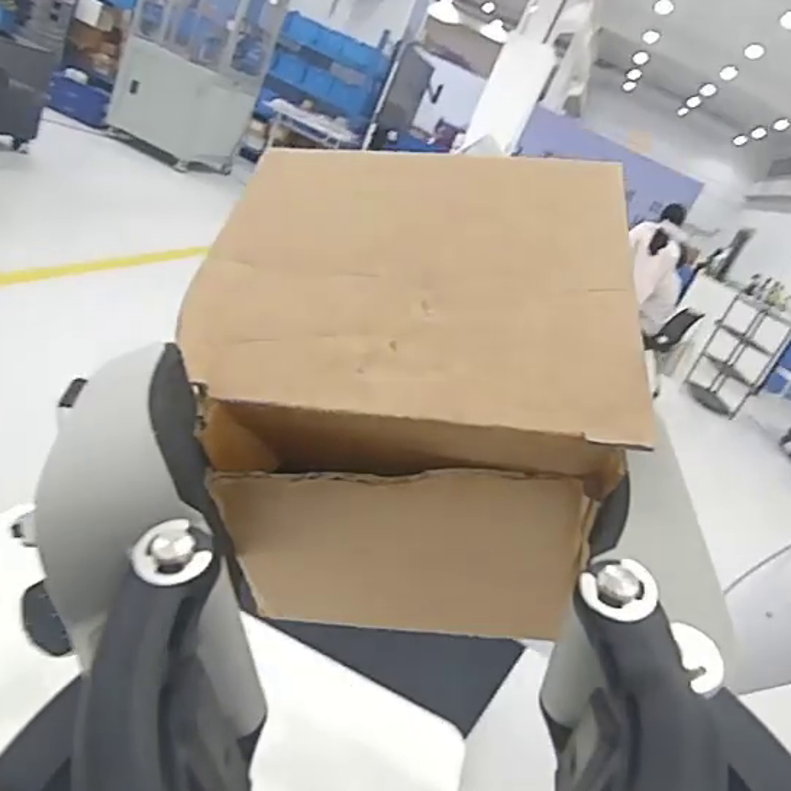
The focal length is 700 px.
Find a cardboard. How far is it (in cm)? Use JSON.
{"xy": [416, 362], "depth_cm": 11.4}
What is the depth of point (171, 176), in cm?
580.0
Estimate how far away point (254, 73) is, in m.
6.35
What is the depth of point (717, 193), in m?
8.05
